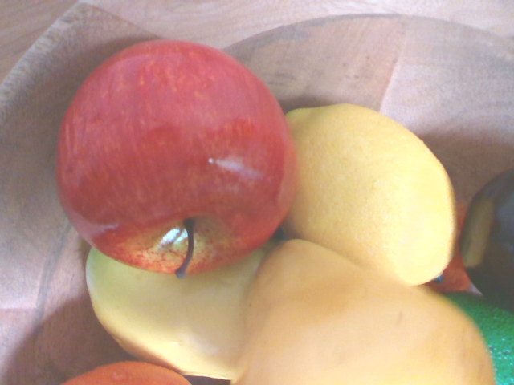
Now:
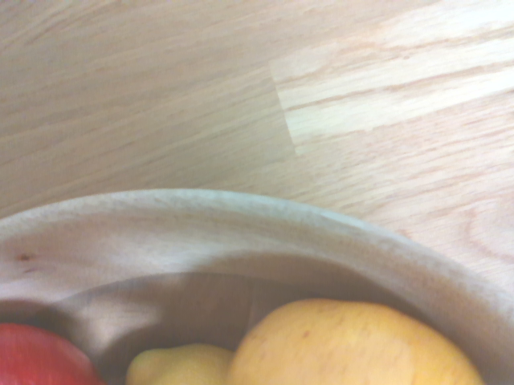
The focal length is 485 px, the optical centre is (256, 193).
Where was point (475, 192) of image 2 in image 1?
out of view
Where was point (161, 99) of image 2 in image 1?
out of view
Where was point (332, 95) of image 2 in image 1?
out of view
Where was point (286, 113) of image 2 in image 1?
out of view
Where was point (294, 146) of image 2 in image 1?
out of view
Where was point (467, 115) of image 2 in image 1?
out of view
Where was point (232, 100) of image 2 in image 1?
out of view
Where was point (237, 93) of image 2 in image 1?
out of view
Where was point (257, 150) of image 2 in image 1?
out of view
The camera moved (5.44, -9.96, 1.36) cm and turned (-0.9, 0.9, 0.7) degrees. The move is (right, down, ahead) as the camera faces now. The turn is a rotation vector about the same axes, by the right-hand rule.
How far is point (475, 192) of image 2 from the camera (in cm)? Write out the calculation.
Same point in image 1: out of view, so can't triangulate
Depth by eye ~ 23.4 cm
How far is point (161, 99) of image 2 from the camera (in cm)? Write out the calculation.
Same point in image 1: out of view, so can't triangulate
Depth by eye ~ 23.6 cm
